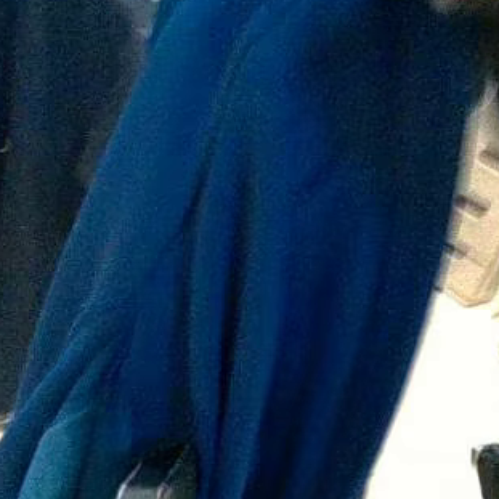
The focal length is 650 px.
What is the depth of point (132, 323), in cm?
10.2
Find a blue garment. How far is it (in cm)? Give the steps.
Location: (233, 312)
Edge pixels: (46, 304), (392, 410)
Span in the image = sqrt((392 - 46)**2 + (410 - 304)**2) = 362 px
Real span ~ 5.9 cm
Depth = focal length * real span / span in the image = 650 * 5.9 / 362 = 10.6 cm
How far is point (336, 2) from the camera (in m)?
0.101
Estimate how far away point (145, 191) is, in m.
0.110
